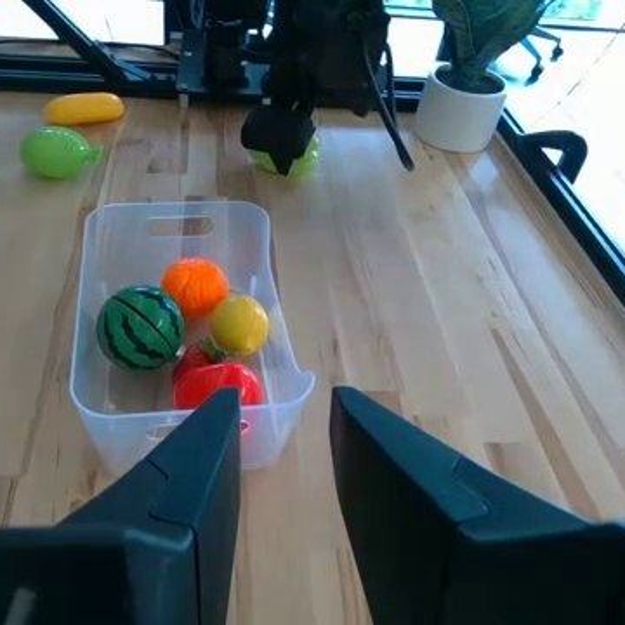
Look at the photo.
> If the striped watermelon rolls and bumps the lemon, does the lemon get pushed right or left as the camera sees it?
right
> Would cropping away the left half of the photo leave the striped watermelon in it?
no
